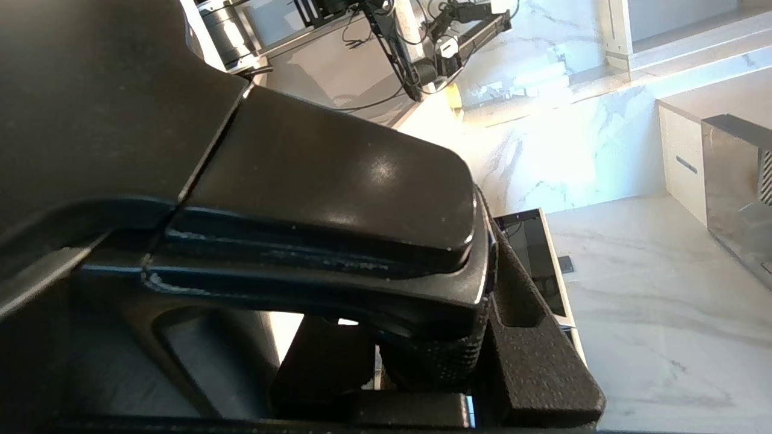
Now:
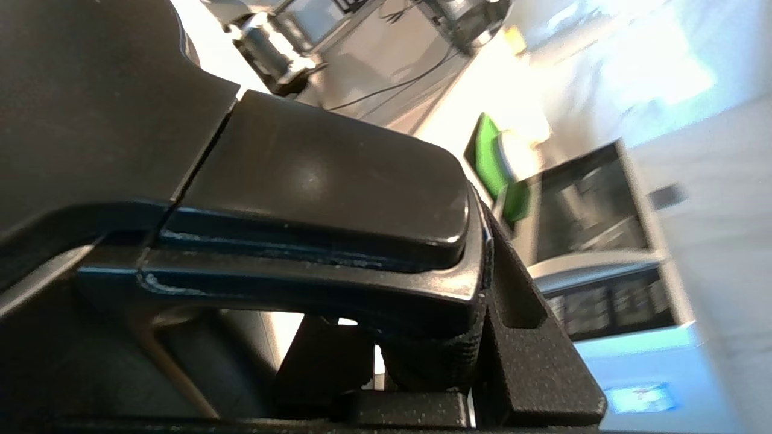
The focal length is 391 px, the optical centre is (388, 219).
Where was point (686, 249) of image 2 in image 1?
[574, 314]
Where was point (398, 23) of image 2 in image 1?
[356, 50]
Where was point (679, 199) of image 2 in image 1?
[573, 269]
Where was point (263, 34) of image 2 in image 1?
[217, 20]
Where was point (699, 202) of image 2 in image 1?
[587, 275]
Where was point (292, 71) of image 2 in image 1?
[239, 66]
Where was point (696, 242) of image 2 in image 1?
[582, 310]
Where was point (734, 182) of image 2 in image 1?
[615, 262]
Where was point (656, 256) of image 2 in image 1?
[569, 321]
